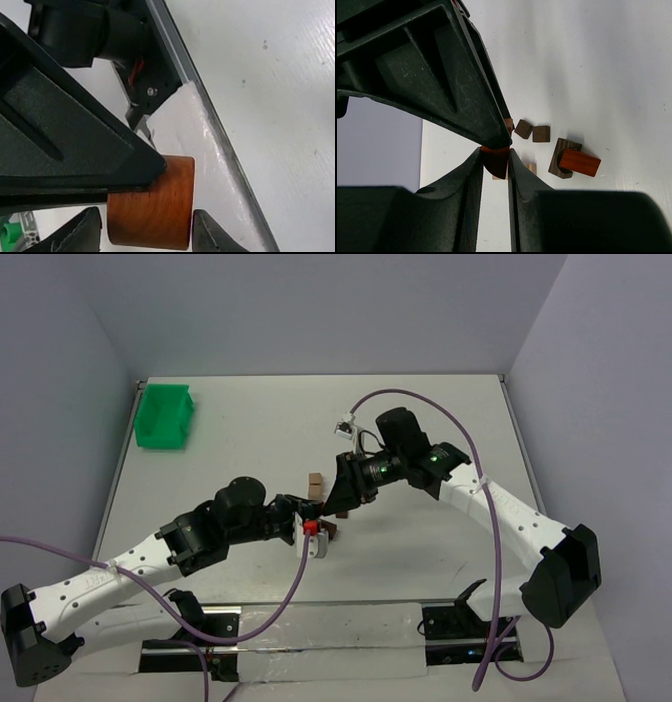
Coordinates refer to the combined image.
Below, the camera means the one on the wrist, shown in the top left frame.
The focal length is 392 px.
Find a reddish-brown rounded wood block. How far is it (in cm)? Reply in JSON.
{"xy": [149, 201], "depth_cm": 13.9}
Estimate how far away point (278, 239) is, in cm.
36.8
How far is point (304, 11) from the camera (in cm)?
34.0
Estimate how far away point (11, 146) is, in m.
0.142
